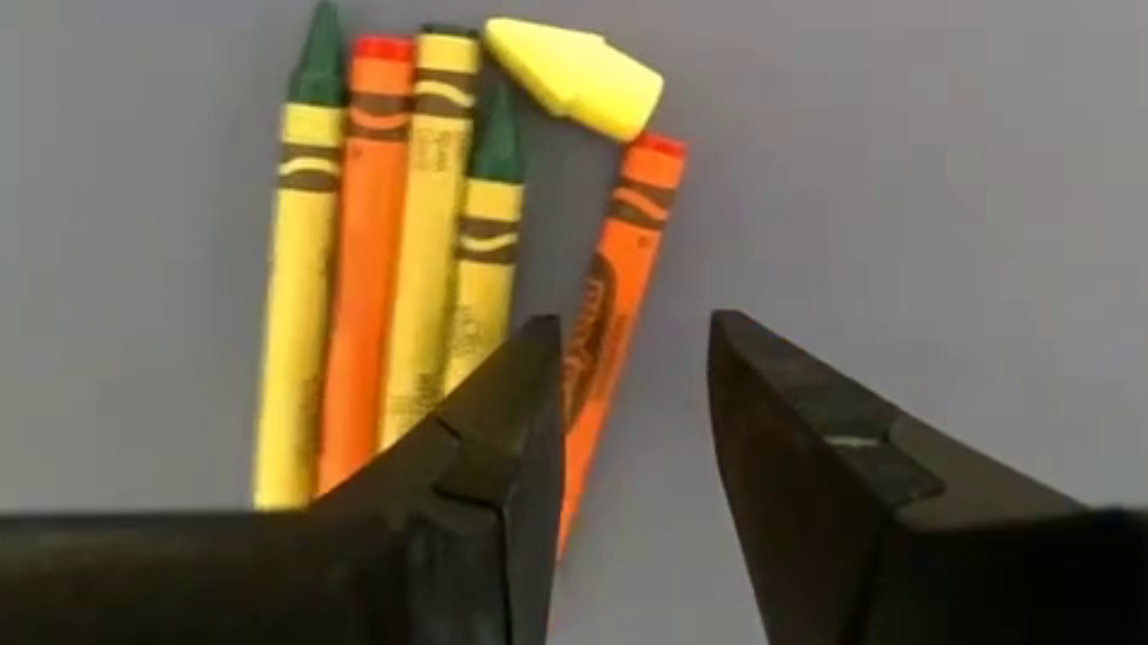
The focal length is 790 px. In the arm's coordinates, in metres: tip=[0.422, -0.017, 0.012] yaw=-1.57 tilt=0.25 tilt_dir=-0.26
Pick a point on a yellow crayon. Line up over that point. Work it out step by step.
Yellow crayon: pixel (315, 90)
Spot straight below the gripper: (625, 344)
Offset right in the image ≈ -0.044 m
Offset up in the image ≈ 0.038 m
Image right, in the arm's axes = (cos(yaw), sin(yaw)) = (cos(-1.57), sin(-1.57)) = (0.001, -1.000)
Image up, in the arm's axes = (-sin(yaw), cos(yaw)) = (1.000, 0.001)
Move = offset right × image right + offset up × image up = -0.044 × (0.001, -1.000) + 0.038 × (1.000, 0.001) = (0.038, 0.044) m
Target = tip + move = (0.422, -0.017) + (0.038, 0.044) = (0.460, 0.027) m
Length of the move = √(0.038² + 0.044²) = 0.058 m
Lined up to begin with (within 0.02 m)? 0.058 ≥ 0.02, so no
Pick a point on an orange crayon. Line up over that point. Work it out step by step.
Orange crayon: pixel (653, 155)
Spot straight below the gripper: (625, 344)
Offset right in the image ≈ 0.003 m
Offset up in the image ≈ 0.029 m
Image right, in the arm's axes = (cos(yaw), sin(yaw)) = (cos(-1.57), sin(-1.57)) = (0.001, -1.000)
Image up, in the arm's axes = (-sin(yaw), cos(yaw)) = (1.000, 0.001)
Move = offset right × image right + offset up × image up = 0.003 × (0.001, -1.000) + 0.029 × (1.000, 0.001) = (0.029, -0.003) m
Target = tip + move = (0.422, -0.017) + (0.029, -0.003) = (0.451, -0.020) m
Length of the move = √(0.029² + (-0.003)²) = 0.029 m
Lined up to begin with (within 0.02 m)? 0.029 ≥ 0.02, so no
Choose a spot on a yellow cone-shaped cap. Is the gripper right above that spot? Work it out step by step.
Yellow cone-shaped cap: pixel (595, 88)
Spot straight below the gripper: (625, 344)
Offset right in the image ≈ -0.006 m
Offset up in the image ≈ 0.038 m
Image right, in the arm's axes = (cos(yaw), sin(yaw)) = (cos(-1.57), sin(-1.57)) = (0.001, -1.000)
Image up, in the arm's axes = (-sin(yaw), cos(yaw)) = (1.000, 0.001)
Move = offset right × image right + offset up × image up = -0.006 × (0.001, -1.000) + 0.038 × (1.000, 0.001) = (0.038, 0.006) m
Target = tip + move = (0.422, -0.017) + (0.038, 0.006) = (0.460, -0.011) m
Length of the move = √(0.038² + 0.006²) = 0.038 m
Lined up (within 0.02 m)? 0.038 ≥ 0.02, so no
